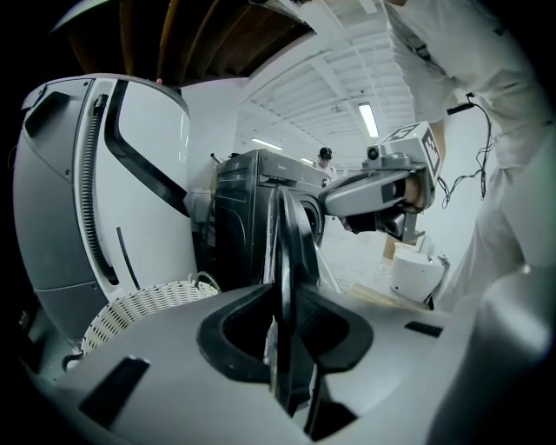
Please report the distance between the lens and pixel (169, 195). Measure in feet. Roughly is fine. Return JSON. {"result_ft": 1}
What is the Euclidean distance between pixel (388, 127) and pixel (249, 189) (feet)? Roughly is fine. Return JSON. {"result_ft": 12}
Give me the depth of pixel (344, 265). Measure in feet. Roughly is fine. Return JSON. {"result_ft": 7}
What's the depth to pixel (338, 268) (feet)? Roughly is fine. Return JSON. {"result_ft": 6}
